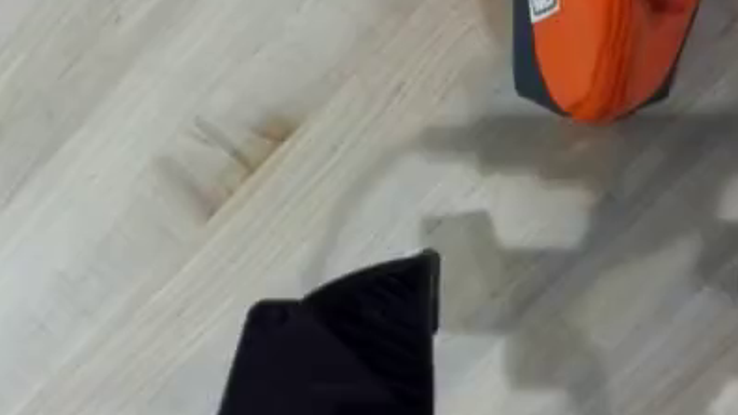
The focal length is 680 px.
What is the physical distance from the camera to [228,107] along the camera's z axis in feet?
1.268

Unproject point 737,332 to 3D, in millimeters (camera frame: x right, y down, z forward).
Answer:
(186, 63, 325)

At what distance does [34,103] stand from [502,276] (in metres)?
0.284

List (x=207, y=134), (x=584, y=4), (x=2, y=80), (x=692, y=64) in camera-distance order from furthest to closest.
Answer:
(x=2, y=80) > (x=207, y=134) > (x=692, y=64) > (x=584, y=4)

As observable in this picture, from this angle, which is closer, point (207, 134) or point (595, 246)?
point (595, 246)

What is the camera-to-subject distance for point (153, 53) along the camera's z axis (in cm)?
39.6

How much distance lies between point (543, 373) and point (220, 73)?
9.41 inches

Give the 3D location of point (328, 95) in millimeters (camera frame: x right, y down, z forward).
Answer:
(-21, -60, 373)

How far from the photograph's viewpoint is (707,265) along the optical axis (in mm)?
328

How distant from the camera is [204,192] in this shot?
0.390m

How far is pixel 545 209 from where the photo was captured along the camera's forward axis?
347mm

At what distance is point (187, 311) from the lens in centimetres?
39.3

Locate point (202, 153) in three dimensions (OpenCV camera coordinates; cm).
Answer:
(-9.2, -3.0, 39.0)

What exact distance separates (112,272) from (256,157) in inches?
4.24

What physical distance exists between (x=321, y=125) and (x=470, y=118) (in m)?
0.081

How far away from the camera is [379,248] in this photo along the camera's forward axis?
0.367 meters

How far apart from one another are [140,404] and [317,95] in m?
0.203

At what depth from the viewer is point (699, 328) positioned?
32.9cm

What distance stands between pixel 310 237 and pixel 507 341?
121 millimetres

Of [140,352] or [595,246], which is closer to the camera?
[595,246]

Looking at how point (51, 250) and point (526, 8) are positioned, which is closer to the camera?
point (526, 8)

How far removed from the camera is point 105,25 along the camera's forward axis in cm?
40.3

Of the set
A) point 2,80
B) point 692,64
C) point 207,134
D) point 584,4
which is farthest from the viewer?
point 2,80
